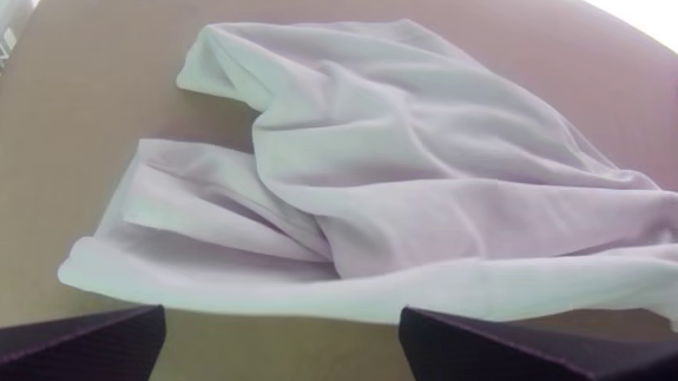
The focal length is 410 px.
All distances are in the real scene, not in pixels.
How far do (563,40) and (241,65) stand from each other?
1.376ft

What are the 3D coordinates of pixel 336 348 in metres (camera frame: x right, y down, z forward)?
(0.000, 0.100, 0.245)

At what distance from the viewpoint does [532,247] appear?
0.25 metres

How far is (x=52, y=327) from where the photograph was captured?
6.0 cm

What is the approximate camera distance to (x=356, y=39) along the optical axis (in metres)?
0.32

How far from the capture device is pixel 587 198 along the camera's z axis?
282 millimetres

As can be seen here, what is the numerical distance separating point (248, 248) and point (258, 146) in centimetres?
6.8

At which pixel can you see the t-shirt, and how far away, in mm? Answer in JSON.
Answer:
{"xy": [452, 159], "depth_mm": 288}

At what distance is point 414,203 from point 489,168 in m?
0.10

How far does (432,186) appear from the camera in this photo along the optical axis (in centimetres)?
23.9

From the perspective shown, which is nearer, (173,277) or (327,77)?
(173,277)

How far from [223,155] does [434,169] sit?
14.6 centimetres

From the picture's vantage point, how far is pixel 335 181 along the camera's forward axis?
264mm

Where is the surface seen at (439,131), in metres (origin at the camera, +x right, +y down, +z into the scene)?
(0.075, -0.044, 0.295)

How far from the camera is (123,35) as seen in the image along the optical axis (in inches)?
12.41

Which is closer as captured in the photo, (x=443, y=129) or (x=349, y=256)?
(x=349, y=256)

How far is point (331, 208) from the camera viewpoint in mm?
233

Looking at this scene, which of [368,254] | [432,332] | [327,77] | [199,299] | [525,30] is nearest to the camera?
[432,332]
